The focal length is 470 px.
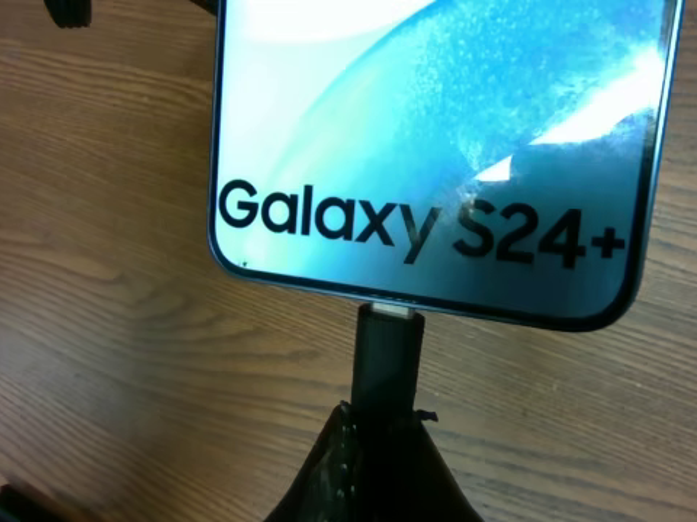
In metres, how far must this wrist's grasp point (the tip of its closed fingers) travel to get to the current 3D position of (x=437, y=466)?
0.03

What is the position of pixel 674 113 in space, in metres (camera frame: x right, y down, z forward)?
(0.178, -0.080, 0.241)

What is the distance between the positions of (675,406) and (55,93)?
0.53 meters

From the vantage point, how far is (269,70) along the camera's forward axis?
83 mm

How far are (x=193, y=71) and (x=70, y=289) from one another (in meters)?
0.21

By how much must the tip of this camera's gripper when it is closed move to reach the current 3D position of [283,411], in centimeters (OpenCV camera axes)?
(-5.1, 6.8, 23.2)

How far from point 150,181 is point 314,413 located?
8.80 inches

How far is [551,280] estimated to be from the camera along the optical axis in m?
0.07

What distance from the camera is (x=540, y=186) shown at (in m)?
0.07

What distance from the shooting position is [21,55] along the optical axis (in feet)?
1.51

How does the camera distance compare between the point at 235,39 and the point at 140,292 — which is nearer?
the point at 235,39

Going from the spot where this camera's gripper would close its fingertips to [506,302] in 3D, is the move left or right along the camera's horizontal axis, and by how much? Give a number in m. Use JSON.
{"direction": "right", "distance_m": 0.017}

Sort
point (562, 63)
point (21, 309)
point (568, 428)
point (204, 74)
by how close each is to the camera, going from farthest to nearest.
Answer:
point (21, 309), point (204, 74), point (568, 428), point (562, 63)

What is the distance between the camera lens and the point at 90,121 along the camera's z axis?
0.42 meters

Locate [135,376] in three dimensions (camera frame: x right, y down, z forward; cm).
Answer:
(-16.5, 9.0, 38.2)

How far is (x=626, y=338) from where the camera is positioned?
24.4cm

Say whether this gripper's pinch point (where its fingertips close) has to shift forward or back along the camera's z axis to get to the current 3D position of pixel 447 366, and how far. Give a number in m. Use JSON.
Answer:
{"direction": "forward", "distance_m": 0.188}

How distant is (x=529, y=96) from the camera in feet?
0.23

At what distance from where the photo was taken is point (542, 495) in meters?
0.26

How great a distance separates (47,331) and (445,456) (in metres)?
0.35

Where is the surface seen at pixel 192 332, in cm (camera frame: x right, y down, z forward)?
(-11.5, 5.4, 36.2)

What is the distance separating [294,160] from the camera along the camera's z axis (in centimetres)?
8.4

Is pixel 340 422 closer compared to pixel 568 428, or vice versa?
pixel 340 422

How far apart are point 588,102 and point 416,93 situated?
0.086ft

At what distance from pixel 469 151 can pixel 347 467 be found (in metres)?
0.05

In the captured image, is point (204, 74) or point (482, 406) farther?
point (204, 74)

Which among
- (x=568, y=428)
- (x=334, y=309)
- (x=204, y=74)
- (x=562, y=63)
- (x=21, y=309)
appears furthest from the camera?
(x=21, y=309)
